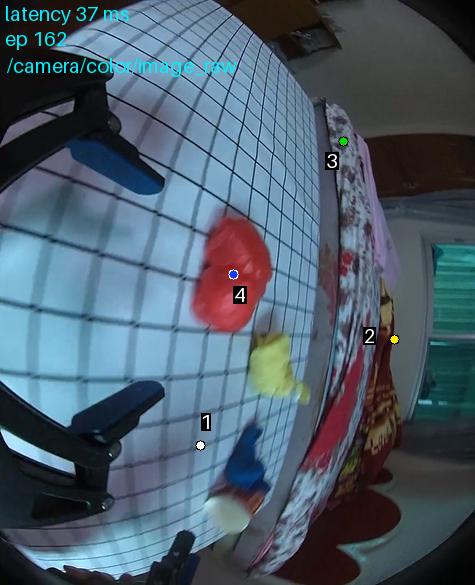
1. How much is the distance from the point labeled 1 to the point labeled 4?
About 19.1 cm
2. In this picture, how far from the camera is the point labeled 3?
About 48.6 cm
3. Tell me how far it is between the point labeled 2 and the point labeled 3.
About 157.2 cm
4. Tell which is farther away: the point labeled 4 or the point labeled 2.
The point labeled 2
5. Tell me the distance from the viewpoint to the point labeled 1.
About 20.2 cm
